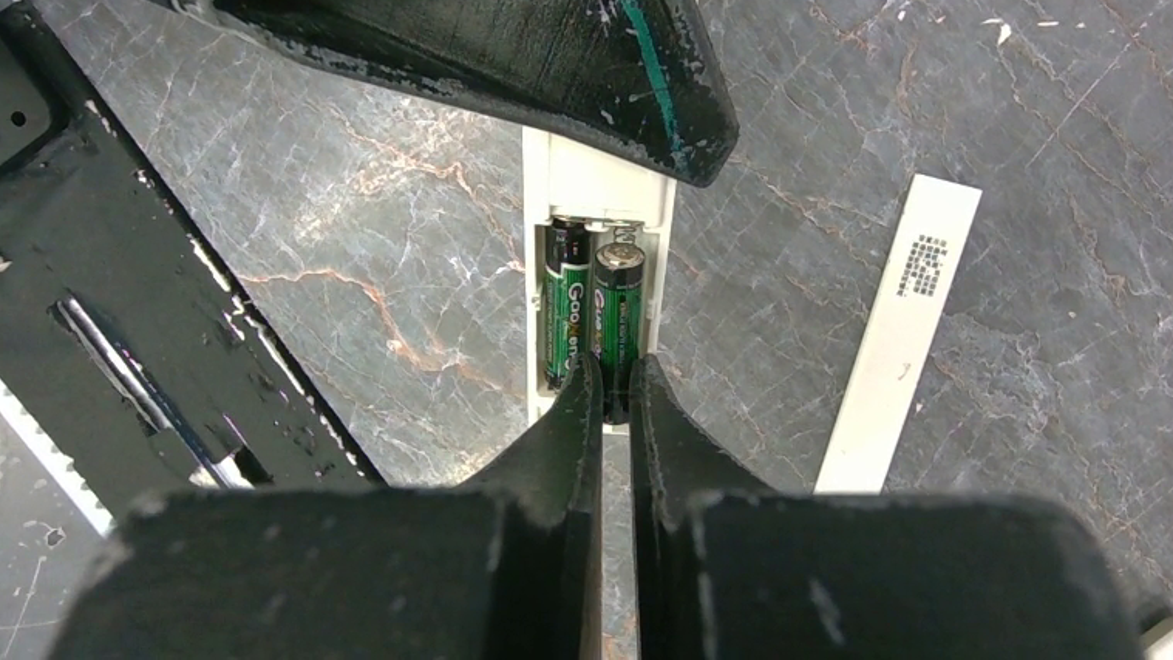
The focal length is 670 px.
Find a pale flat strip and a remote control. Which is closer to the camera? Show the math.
Pale flat strip: at (898, 337), depth ≈ 28.6 cm
Remote control: at (586, 186), depth ≈ 12.5 cm
Comparison: 12.5 < 28.6
Closer to the camera: remote control
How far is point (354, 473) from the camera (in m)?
0.310
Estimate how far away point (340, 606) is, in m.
0.031
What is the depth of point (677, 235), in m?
0.287
